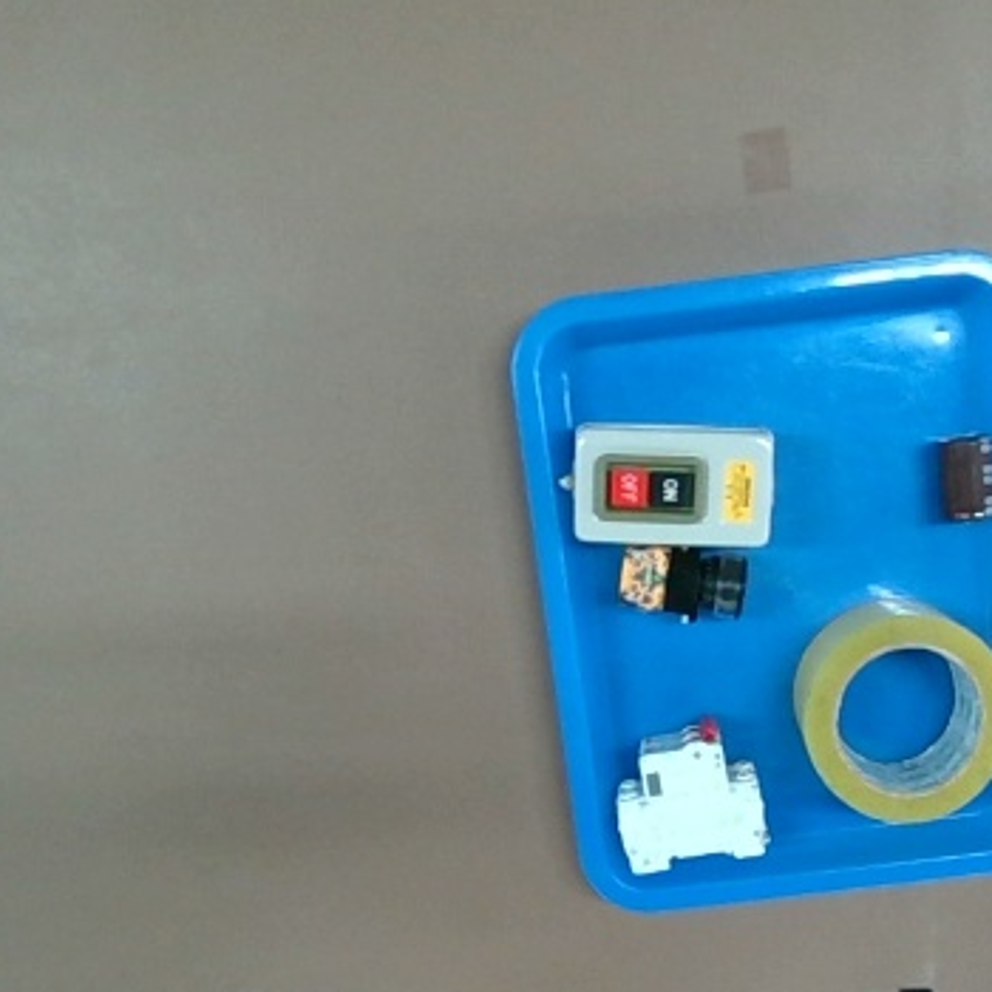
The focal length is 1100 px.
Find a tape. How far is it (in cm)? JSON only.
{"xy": [916, 789], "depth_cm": 58.6}
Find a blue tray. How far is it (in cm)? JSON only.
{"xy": [865, 364], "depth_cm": 57.8}
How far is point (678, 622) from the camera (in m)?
0.58
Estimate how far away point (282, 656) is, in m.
0.61
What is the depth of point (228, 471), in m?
0.59
